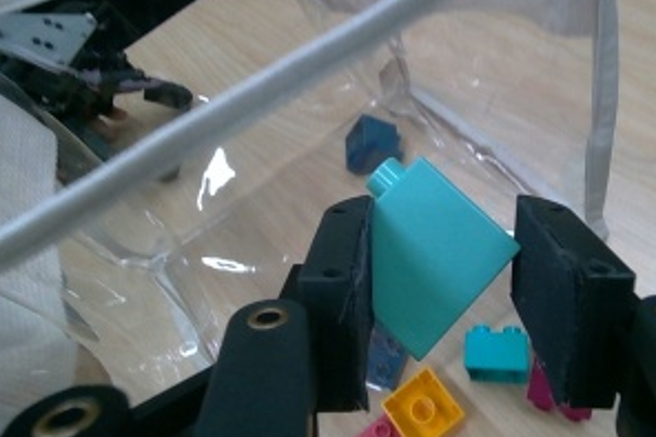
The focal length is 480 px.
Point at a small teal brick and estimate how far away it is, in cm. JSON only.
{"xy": [497, 353], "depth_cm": 24.3}
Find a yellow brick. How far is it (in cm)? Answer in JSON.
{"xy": [428, 409], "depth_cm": 24.9}
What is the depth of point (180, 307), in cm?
33.4
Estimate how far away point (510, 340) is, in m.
0.245
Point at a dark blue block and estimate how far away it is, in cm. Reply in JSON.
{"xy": [373, 140], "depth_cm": 34.2}
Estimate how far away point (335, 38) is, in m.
0.122
